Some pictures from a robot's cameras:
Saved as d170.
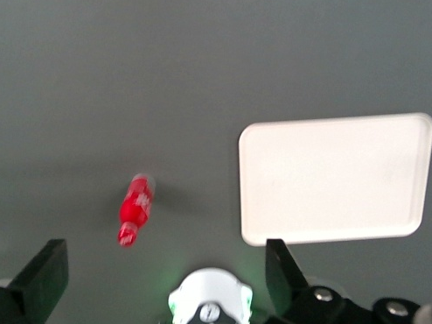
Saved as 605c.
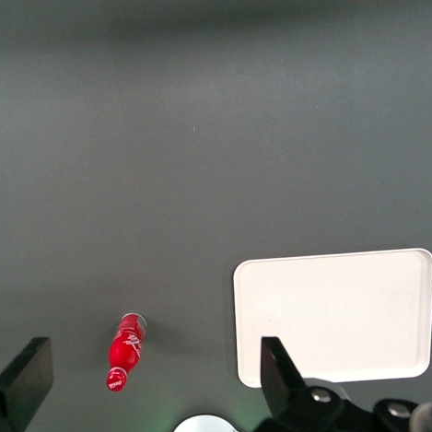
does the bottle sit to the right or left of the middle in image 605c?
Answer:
left
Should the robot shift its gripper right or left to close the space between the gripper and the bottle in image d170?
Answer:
left
